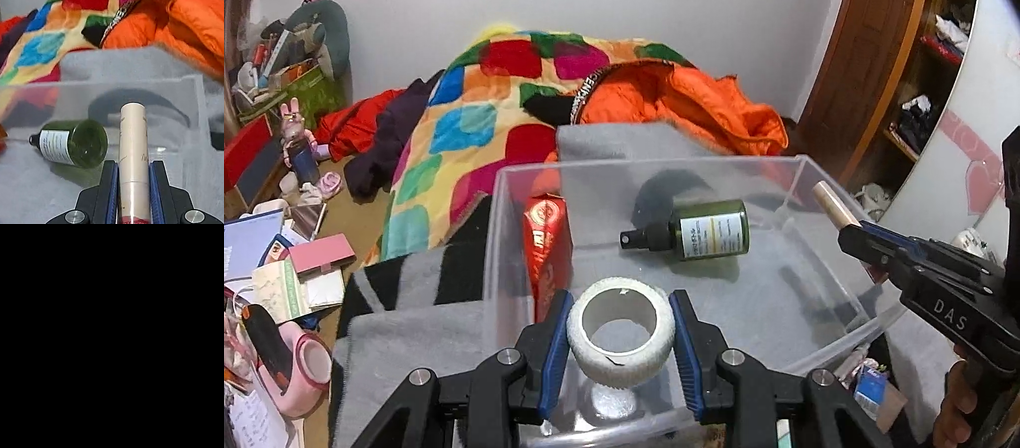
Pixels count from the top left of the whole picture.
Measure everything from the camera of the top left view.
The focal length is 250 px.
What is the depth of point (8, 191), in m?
0.216
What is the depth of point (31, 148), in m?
0.261
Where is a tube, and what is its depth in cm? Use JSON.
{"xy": [133, 163], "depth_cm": 11.5}
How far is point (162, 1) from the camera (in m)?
0.439
